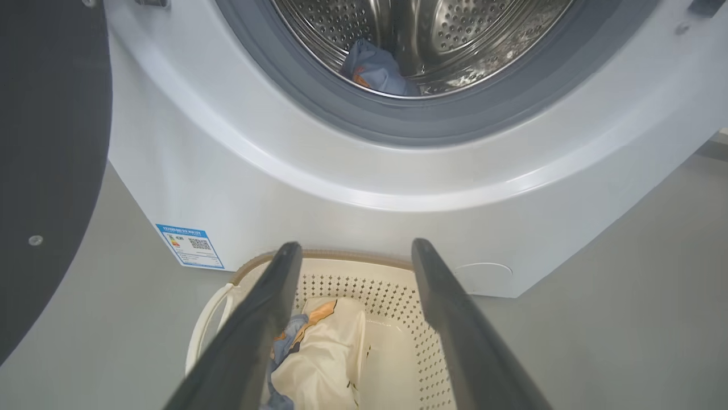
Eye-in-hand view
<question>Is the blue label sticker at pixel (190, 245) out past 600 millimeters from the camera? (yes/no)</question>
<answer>No</answer>
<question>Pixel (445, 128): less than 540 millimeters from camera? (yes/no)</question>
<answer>Yes</answer>
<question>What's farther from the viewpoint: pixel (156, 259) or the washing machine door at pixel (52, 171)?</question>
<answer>Pixel (156, 259)</answer>
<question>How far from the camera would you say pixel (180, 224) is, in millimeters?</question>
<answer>~354 millimeters</answer>
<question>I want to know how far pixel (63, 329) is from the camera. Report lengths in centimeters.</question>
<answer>~36.7 centimeters</answer>
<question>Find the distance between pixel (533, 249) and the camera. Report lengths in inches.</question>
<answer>~15.2 inches</answer>
